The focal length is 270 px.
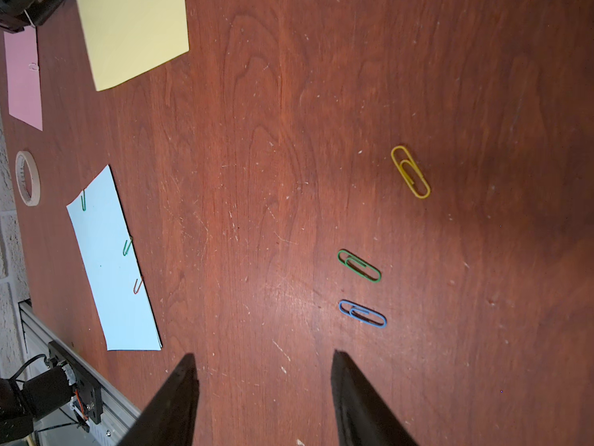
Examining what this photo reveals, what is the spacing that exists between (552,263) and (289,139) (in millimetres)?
142

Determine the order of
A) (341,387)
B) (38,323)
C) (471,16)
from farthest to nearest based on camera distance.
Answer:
(38,323) > (471,16) > (341,387)

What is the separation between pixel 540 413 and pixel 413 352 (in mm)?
54

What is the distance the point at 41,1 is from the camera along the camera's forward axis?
0.256 metres

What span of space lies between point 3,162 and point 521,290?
867 millimetres

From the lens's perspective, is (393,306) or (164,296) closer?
(393,306)

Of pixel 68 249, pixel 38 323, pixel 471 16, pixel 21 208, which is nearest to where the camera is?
pixel 471 16

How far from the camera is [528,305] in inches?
5.36

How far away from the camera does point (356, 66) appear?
0.151 metres

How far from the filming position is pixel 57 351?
1.481ft

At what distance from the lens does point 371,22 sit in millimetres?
144

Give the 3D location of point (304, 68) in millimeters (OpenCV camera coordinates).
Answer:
(4, -88, 163)

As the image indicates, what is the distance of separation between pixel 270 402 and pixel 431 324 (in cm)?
14.6

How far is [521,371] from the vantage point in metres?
0.142

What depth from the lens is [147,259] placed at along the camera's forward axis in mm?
279

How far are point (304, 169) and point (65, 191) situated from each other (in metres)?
0.392

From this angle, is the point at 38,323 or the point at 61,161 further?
the point at 38,323

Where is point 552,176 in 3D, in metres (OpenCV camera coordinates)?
(0.105, -0.018, 0.124)

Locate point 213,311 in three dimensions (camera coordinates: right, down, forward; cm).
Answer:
(-7.8, 7.6, 23.9)

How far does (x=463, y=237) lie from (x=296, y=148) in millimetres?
103

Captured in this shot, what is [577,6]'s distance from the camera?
113 mm

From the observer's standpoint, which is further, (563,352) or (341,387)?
(563,352)

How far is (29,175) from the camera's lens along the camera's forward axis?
1.386 ft
